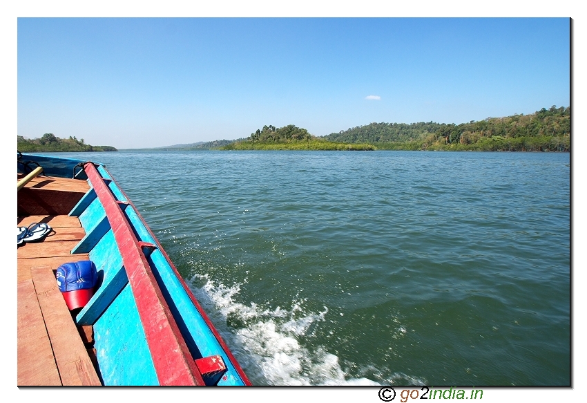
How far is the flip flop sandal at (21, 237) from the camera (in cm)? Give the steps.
Endpoints: (20, 226), (19, 245)
Actual size ≈ 23.3 cm
Size in pixels = √((20 − 19)² + (245 − 226)²) = 19 px
Focal length ≈ 270 px
Depth = focal length × actual size ÷ size in pixels = 270 × 23.3 ÷ 19 = 331.1 cm
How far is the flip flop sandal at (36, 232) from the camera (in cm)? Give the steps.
Endpoints: (23, 240), (50, 226)
Actual size ≈ 38.6 cm
Size in pixels = √((50 − 23)² + (240 − 226)²) = 30 px
Depth = focal length × actual size ÷ size in pixels = 270 × 38.6 ÷ 30 = 347.4 cm
